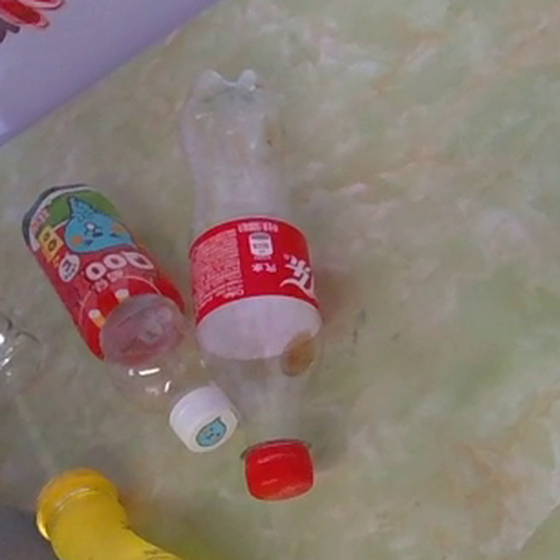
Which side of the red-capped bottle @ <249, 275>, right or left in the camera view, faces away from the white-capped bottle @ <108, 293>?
right

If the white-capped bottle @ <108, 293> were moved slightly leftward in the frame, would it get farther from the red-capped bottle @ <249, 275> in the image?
yes

